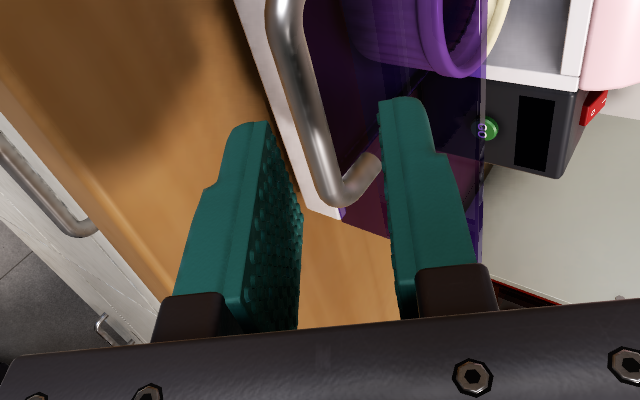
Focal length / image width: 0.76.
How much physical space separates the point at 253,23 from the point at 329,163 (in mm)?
60

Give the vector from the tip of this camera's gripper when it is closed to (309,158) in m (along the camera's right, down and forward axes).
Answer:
(-0.008, -0.004, 0.025)

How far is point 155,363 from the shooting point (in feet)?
0.231

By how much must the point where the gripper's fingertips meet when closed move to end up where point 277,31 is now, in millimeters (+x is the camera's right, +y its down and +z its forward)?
(-15, -34, -6)

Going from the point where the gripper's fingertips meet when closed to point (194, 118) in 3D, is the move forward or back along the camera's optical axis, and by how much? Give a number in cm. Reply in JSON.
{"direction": "forward", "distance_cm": 5.3}

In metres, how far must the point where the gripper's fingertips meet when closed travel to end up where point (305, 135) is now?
0.023

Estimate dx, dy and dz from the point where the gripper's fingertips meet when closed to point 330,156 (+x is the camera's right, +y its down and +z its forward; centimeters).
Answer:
(-0.1, -0.5, 2.6)

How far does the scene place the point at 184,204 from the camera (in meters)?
0.192

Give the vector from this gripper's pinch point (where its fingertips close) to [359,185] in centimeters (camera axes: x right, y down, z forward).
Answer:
(1.0, 0.4, 4.9)

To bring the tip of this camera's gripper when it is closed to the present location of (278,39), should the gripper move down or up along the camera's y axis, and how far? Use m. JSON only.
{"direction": "up", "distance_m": 0.033}

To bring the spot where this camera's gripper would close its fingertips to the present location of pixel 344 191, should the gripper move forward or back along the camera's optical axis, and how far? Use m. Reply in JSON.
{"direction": "forward", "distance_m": 0.039}

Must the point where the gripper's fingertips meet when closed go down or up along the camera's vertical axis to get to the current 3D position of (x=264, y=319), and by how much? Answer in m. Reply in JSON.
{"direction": "down", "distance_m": 0.032}

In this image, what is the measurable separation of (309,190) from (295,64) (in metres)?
0.107

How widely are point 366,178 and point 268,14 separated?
7.6 centimetres

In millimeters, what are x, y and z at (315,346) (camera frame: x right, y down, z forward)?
(-1, 20, 67)

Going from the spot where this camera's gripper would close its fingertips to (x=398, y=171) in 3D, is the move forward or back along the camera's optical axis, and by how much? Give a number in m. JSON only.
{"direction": "back", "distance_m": 0.034}

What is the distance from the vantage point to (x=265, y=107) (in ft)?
0.704

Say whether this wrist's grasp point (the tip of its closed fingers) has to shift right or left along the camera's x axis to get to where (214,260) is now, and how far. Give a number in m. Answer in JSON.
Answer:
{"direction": "left", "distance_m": 0.024}

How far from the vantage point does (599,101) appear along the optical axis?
30.6cm

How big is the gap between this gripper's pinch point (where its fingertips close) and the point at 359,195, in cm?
5.1
